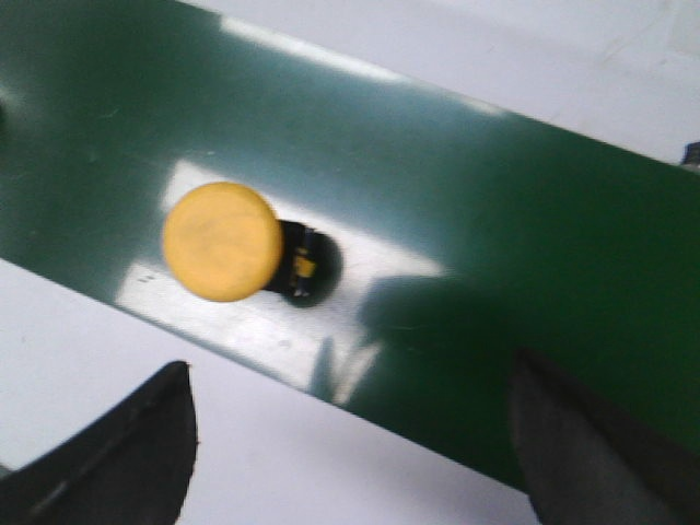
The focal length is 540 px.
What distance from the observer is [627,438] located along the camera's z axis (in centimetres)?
7.8

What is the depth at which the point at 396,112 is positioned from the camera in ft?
0.78

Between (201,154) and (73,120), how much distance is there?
68 millimetres

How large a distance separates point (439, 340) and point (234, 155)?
12.3 centimetres

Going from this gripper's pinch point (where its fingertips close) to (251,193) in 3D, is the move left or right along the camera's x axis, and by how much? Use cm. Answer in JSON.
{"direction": "left", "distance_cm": 3.2}

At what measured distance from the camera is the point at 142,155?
0.25 m

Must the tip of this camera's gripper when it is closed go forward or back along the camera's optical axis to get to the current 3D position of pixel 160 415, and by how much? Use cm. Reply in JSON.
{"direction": "back", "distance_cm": 2.2}

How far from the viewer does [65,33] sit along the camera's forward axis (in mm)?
266

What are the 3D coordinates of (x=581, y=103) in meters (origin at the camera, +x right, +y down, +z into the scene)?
(0.128, -0.080, 0.296)

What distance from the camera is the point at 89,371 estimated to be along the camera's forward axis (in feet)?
1.06

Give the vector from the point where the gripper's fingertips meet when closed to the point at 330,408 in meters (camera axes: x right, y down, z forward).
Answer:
(-0.012, 0.057, 0.186)

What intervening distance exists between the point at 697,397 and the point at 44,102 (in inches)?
12.43

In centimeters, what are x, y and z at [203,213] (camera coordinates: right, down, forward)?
(-4.2, -1.1, 16.0)

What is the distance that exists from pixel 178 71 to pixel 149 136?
0.03 m

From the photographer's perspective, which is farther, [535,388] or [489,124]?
[489,124]

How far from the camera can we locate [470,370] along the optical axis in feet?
0.74

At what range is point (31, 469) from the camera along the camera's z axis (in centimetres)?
7.5

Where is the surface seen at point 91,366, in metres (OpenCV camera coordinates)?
(-0.151, 0.069, 0.322)

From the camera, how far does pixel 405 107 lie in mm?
237

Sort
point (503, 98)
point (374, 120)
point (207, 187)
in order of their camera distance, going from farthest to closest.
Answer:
point (503, 98)
point (374, 120)
point (207, 187)

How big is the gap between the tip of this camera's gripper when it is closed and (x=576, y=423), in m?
0.05

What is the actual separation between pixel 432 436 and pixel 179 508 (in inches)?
5.63

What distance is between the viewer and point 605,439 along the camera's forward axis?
7.8cm

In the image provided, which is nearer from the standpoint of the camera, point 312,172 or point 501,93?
point 312,172

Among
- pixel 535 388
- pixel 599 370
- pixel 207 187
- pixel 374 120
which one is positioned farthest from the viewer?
pixel 374 120

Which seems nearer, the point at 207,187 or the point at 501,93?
the point at 207,187

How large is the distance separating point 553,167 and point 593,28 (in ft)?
0.41
